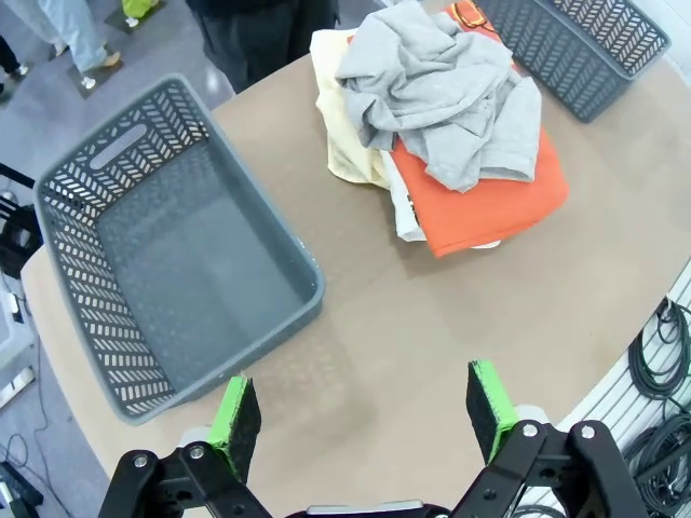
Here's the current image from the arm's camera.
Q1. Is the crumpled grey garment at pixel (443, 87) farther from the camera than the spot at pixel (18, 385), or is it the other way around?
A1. It's the spot at pixel (18, 385).

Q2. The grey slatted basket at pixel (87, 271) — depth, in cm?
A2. I'd say 37.8 cm.

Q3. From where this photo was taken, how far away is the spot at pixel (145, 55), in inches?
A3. About 65.7 in.

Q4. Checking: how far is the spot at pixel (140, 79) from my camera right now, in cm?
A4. Around 162.1 cm.

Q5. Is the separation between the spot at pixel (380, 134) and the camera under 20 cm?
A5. nope

